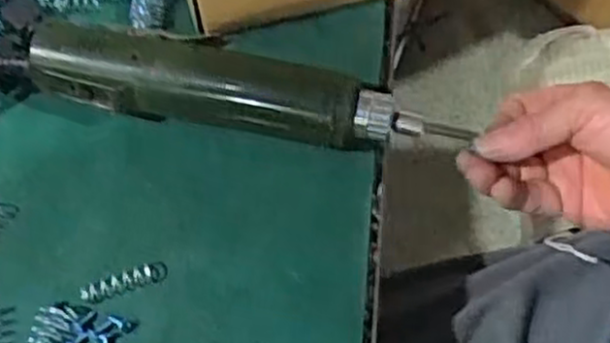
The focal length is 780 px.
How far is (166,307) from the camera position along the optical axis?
0.394 metres

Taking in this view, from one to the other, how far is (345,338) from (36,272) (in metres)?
0.164

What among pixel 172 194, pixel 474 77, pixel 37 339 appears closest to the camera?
pixel 37 339

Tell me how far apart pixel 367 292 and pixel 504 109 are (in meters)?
0.124

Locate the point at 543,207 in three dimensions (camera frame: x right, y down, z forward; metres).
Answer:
(0.126, 0.019, 0.415)

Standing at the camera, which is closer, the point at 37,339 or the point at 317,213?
the point at 37,339

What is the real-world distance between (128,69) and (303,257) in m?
0.137

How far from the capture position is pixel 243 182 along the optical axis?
42.7 centimetres

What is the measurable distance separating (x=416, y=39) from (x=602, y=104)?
841 mm

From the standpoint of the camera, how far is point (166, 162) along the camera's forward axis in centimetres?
42.9

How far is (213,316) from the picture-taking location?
0.392 m

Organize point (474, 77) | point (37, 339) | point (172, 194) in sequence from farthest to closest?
point (474, 77), point (172, 194), point (37, 339)

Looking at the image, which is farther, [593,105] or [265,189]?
[265,189]

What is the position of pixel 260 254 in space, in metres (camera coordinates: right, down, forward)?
(-0.024, 0.044, 0.410)

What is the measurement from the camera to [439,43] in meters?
1.242

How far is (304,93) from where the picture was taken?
16.36 inches

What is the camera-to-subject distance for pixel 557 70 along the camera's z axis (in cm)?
63.2

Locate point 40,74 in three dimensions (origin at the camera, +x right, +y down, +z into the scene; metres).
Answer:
(-0.143, -0.053, 0.418)

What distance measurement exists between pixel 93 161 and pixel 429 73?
881 millimetres

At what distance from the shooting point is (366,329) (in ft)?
1.294

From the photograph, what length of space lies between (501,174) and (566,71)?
26.8 cm

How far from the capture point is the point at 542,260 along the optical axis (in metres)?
0.461
